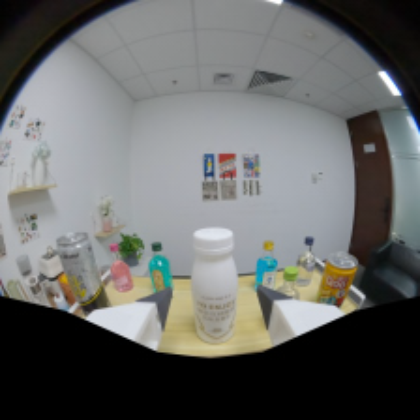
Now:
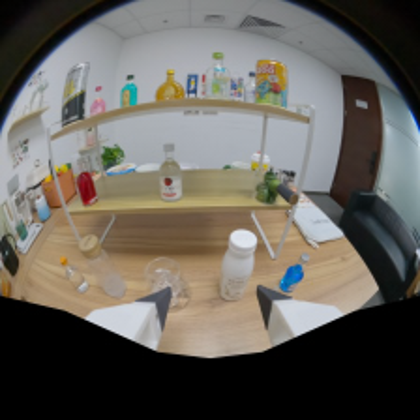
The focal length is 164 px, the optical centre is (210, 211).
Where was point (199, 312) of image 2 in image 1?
out of view
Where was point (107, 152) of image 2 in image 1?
[126, 243]
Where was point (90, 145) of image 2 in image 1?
[108, 231]
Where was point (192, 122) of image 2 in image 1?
[211, 208]
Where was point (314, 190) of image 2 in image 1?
hidden
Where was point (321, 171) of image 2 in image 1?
[339, 236]
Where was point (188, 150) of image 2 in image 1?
hidden
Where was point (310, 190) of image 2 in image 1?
hidden
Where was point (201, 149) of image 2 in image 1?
hidden
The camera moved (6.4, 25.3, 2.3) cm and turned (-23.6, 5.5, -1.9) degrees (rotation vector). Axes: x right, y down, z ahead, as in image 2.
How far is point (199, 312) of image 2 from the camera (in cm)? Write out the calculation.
Same point in image 1: out of view, so can't triangulate
Depth: about 26.3 cm
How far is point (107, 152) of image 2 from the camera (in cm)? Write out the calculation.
Same point in image 1: (126, 243)
Lens distortion: too large to triangulate
Depth: about 119.0 cm
